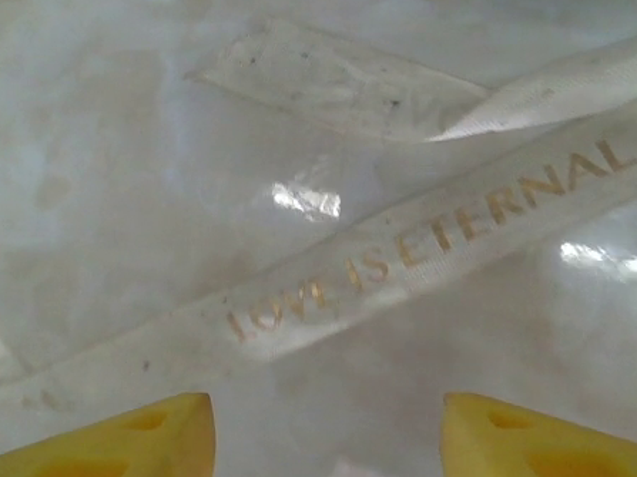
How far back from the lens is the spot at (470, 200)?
5.8 inches
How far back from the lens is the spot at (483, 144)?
5.7 inches
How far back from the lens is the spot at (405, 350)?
6.0 inches
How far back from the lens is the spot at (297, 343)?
6.4 inches
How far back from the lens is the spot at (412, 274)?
6.0 inches
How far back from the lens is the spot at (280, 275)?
6.4 inches
